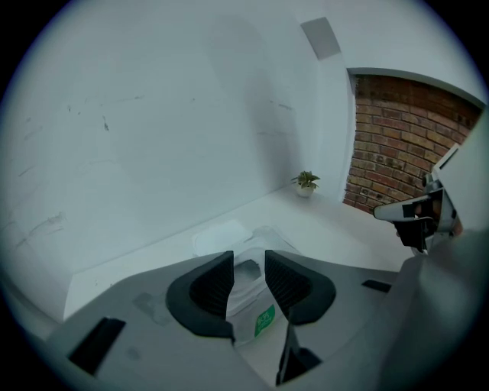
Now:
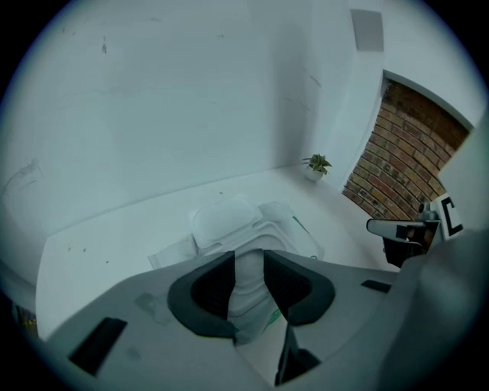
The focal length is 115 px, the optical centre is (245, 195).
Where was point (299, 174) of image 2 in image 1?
[292, 193]
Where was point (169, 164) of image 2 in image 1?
[175, 208]
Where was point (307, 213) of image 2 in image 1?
[303, 229]
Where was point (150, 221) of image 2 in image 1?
[165, 257]
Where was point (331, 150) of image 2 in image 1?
[321, 161]
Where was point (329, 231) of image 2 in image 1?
[327, 241]
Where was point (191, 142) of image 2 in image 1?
[190, 188]
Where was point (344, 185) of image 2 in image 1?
[344, 189]
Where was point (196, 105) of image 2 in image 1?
[189, 159]
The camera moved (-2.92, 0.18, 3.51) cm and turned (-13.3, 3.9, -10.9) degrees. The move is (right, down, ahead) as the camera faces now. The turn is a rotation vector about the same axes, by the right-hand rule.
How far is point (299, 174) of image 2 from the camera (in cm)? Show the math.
In image 1: (292, 193)
Lens distortion: small
Without the rotation = (292, 193) rotated by (13.3, -3.9, 10.9) degrees = (286, 175)
Parallax in x = 286 - 299 = -13 px
Pixels from centre = 286 - 245 = 41 px
Depth = (focal length × move right - pixels from centre × move ahead) / parallax = (115 × (-2.92) - 41 × 3.51) / (-13) = (-335.8 - 143.91) / (-13) = -479.71 / (-13) = 36.9 cm
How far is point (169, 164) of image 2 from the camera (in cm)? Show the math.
In image 1: (175, 208)
Lens distortion: too large to triangulate
Depth ≈ 17.3 cm
